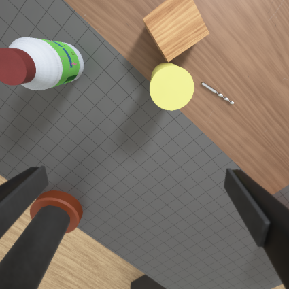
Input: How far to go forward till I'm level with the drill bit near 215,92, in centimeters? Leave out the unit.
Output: 16.9
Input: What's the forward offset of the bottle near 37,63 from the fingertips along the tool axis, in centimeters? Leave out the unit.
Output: 8.5
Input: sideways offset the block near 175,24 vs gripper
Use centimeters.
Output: right by 3.1
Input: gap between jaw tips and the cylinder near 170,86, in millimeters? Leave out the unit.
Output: 98
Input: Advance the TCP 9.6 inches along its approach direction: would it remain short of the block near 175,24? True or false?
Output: False.
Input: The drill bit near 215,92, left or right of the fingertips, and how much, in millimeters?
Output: right by 96
